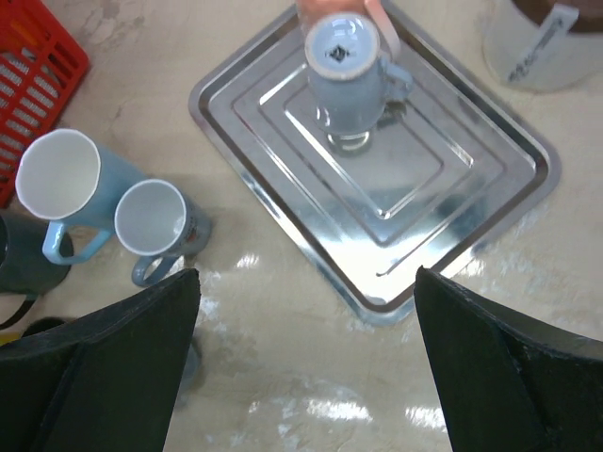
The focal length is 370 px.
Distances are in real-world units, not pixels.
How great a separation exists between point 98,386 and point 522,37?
0.407 meters

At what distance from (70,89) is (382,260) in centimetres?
42.8

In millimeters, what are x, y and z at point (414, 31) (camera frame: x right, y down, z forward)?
(117, -223, 409)

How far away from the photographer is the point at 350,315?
372mm

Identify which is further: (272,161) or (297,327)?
(272,161)

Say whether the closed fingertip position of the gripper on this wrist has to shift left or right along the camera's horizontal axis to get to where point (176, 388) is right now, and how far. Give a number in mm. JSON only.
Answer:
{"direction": "left", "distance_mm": 43}

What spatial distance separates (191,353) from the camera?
374 millimetres

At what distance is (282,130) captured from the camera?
0.418m

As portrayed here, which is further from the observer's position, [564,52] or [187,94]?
[187,94]

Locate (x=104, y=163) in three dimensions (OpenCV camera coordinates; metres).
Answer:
(-0.177, -0.059, 0.317)

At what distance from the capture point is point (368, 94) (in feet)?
1.154

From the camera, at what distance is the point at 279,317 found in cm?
38.2

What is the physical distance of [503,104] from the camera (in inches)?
15.08

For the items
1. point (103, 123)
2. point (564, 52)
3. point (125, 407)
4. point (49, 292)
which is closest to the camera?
point (125, 407)

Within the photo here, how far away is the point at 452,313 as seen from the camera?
10.8cm

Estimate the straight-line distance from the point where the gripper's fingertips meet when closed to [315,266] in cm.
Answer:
23.3

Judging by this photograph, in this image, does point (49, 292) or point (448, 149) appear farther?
point (49, 292)

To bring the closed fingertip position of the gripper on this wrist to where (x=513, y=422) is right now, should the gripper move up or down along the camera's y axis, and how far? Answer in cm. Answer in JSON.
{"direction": "down", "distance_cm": 2.2}

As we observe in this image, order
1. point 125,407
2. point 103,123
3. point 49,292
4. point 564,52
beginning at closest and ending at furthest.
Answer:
1. point 125,407
2. point 564,52
3. point 49,292
4. point 103,123

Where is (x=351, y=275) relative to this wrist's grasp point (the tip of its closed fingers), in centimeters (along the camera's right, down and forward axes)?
(4.5, 2.6, 22.8)

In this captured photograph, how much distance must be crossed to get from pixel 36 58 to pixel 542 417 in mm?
521

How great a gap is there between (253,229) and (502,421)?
1.116ft

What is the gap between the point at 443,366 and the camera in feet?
0.383

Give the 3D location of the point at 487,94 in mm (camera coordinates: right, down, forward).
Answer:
(188, -144, 387)

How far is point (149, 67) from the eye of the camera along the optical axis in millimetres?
458

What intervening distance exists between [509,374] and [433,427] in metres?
0.316

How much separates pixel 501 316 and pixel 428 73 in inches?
14.97
